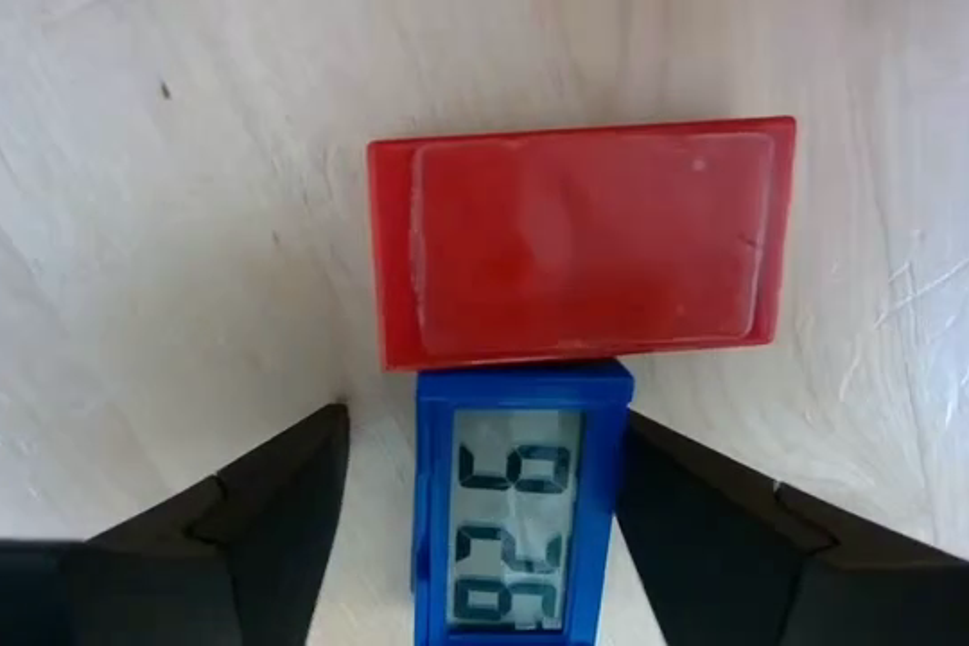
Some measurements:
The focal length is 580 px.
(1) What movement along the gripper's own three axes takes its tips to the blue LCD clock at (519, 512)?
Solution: right by 0.006 meters; down by 0.005 meters; back by 0.017 meters
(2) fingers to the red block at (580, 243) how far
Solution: about 0.045 meters
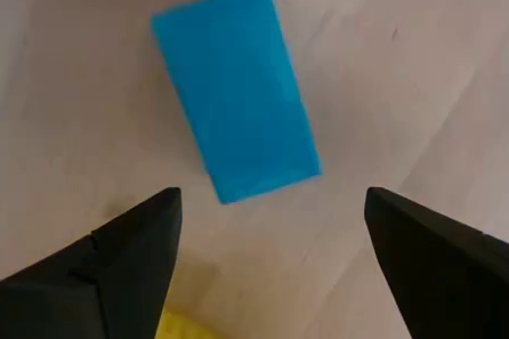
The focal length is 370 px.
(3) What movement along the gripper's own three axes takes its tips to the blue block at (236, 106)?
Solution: left by 0.013 meters; up by 0.026 meters; forward by 0.011 meters
